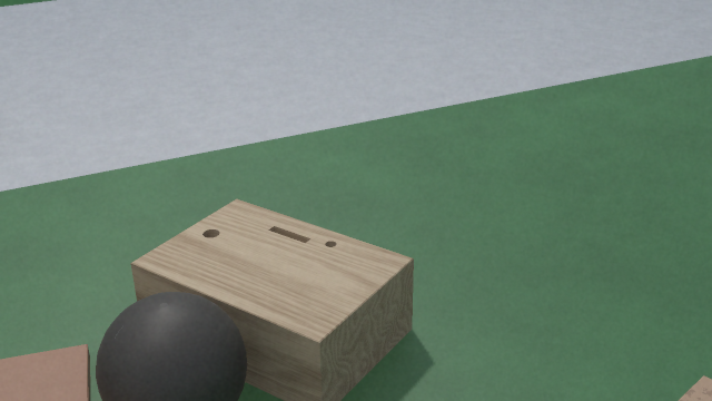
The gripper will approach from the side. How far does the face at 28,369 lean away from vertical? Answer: 90 deg
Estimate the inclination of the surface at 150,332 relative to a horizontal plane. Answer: 25 deg
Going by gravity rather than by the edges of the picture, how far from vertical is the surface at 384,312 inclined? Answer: 0 deg
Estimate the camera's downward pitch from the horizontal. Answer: 28 deg
